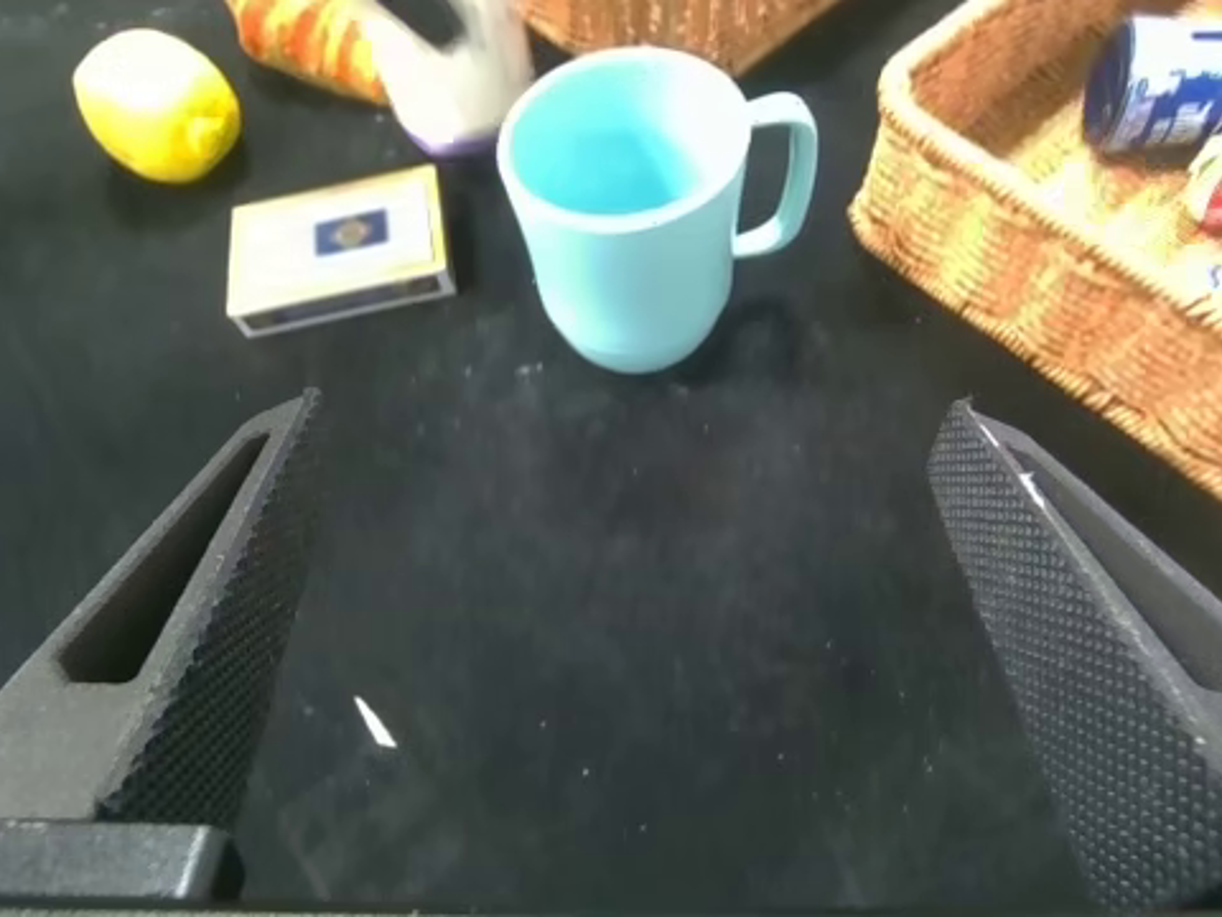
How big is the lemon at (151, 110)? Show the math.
Actual span ≈ 6.5 cm
Endpoints: (108, 154), (205, 56)
Span in the image = sqrt((205 - 108)^2 + (154 - 56)^2) = 138 px
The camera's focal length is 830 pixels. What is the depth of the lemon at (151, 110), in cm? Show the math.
Distance from the camera = focal length * actual span / span in the image = 830 * 6.5 / 138 = 39.1 cm
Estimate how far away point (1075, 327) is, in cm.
28.7
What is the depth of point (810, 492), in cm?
30.3
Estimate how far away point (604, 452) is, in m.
0.32
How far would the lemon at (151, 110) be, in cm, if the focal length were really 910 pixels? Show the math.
Distance from the camera = focal length * actual span / span in the image = 910 * 6.5 / 138 = 42.9 cm
